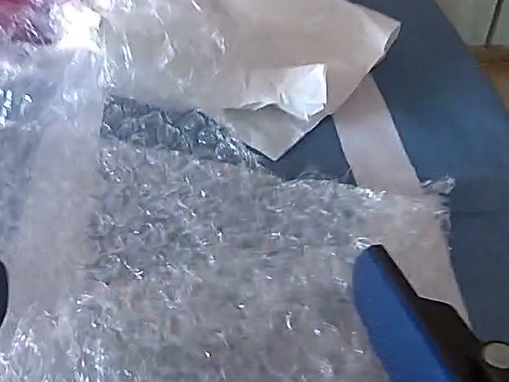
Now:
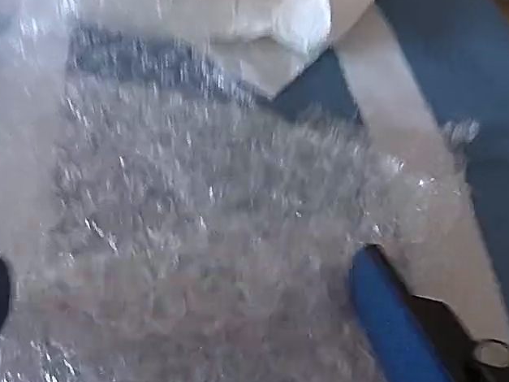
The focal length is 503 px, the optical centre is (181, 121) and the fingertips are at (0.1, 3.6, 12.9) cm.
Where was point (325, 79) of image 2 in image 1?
[322, 142]
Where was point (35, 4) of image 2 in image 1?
[76, 77]
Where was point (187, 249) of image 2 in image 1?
[199, 280]
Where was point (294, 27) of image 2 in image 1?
[295, 100]
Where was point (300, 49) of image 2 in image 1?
[302, 118]
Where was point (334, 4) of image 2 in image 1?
[330, 79]
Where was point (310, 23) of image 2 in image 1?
[308, 97]
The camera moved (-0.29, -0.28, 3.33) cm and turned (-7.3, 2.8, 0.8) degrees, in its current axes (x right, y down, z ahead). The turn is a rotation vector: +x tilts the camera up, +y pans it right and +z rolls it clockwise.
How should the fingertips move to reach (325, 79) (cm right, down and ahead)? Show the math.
Match in image 1: (322, 142)
Lens distortion: small
Corrected for the turn = (322, 142) rotated by (7.3, -2.8, -0.8) degrees = (296, 76)
Disparity in x = 296 - 325 = -29 px
Pixels from centre = 296 - 181 = 115 px
Depth = (focal length * move right - pixels from centre * move ahead) / disparity = (503 * (-0.29) - 115 * 3.33) / (-29) = (-145.87 - 382.95) / (-29) = -528.82 / (-29) = 18.2 cm
Right of the camera ~ 5.4 cm
Down from the camera ~ -1.6 cm
Offset = (right, down, depth) - fingertips = (5.4, -1.6, 18.2) - (0.1, 3.6, 12.9) = (5.3, -5.2, 5.3) cm
Would the fingertips close on that exact spot? no
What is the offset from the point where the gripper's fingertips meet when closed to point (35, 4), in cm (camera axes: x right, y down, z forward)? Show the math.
Match in image 1: (76, 77)
Lens distortion: too large to triangulate
Depth by eye ~ 16.1 cm
Right of the camera ~ -4.9 cm
Down from the camera ~ -3.9 cm
Offset = (right, down, depth) - fingertips = (-4.9, -3.9, 16.1) - (0.1, 3.6, 12.9) = (-5.0, -7.5, 3.2) cm
Would the fingertips close on that exact spot? no
